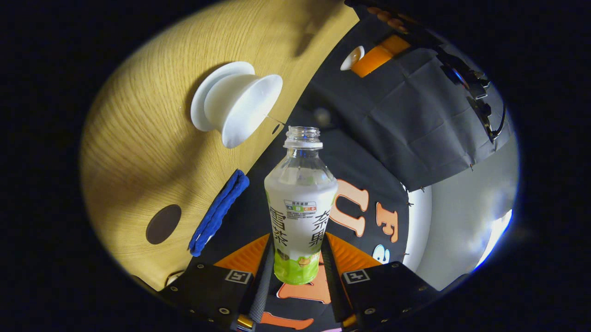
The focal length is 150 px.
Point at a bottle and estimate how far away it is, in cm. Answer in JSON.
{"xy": [300, 181], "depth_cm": 9.0}
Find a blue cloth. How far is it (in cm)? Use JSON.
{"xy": [238, 182], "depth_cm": 38.6}
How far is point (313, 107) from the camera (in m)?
0.832
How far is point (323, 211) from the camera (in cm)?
9.6
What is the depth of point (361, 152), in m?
0.962
